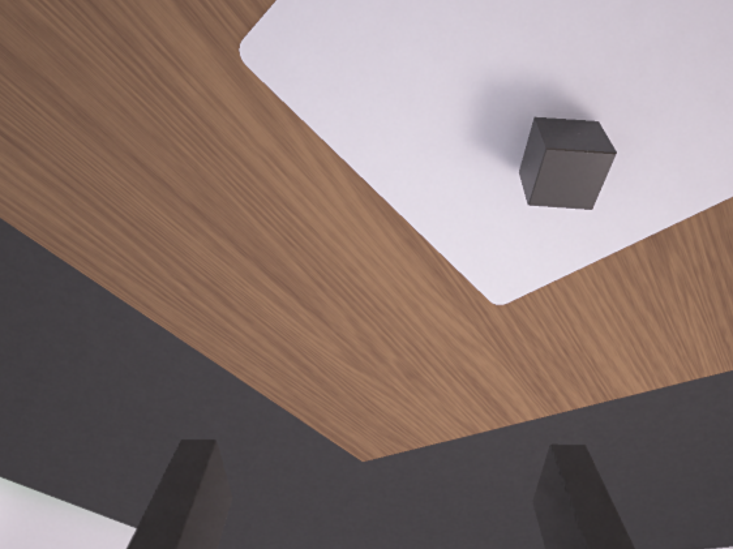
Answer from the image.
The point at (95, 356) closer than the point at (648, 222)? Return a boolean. False
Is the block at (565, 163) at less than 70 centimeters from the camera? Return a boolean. True
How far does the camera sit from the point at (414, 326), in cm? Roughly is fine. 58
